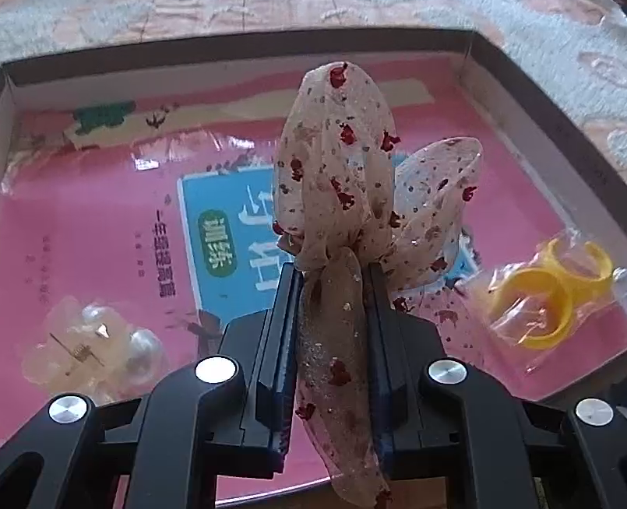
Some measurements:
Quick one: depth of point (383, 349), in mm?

It's roughly 89 mm from the lens.

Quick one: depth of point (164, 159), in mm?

It's roughly 227 mm from the lens.

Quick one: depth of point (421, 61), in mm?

It's roughly 289 mm from the lens.

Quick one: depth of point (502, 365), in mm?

It's roughly 182 mm from the lens.

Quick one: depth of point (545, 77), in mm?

It's roughly 329 mm from the lens.

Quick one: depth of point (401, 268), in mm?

It's roughly 123 mm from the lens.

